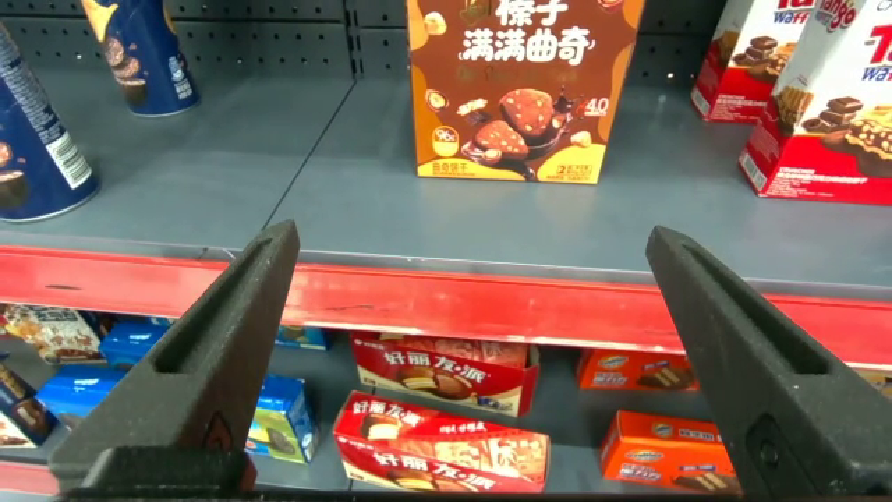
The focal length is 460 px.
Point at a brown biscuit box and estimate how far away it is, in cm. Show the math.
Pixel: (519, 60)
Endpoints: (413, 92), (619, 92)
Size in the image = 619 − 413 = 206 px
Physical size ≈ 13.2 cm
Distance = focal length × physical size ÷ size in the image = 460 × 13.2 ÷ 206 = 29.5 cm
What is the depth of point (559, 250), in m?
0.286
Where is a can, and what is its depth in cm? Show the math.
Pixel: (131, 23)
Endpoints: (110, 65), (175, 37)
Size in the image = √((175 − 110)² + (65 − 37)²) = 71 px
Physical size ≈ 5.9 cm
Distance = focal length × physical size ÷ size in the image = 460 × 5.9 ÷ 71 = 38.2 cm
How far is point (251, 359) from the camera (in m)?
0.092
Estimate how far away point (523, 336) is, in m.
0.281
